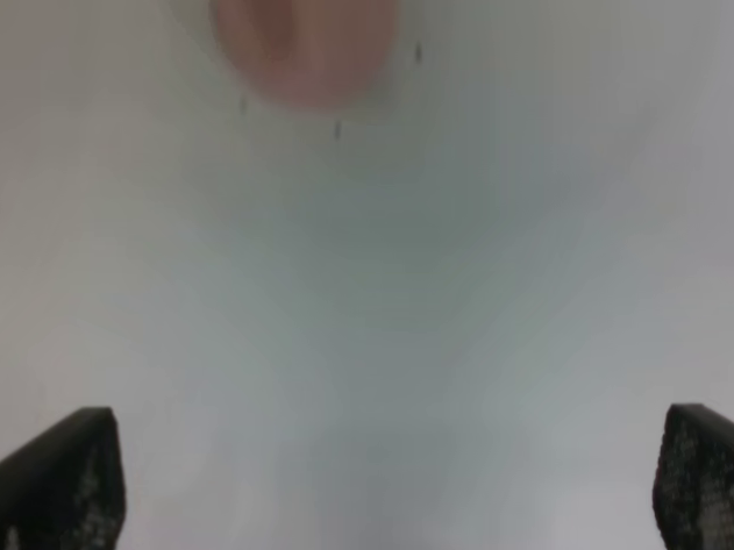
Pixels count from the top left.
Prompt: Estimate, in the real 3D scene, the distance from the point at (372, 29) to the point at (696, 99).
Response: Around 117 mm.

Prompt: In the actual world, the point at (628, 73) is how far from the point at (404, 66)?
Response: Estimated: 79 mm.

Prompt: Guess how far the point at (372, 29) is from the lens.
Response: About 253 mm.

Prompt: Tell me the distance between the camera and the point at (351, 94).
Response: I'd estimate 256 mm.

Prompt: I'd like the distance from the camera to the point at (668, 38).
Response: About 250 mm from the camera.

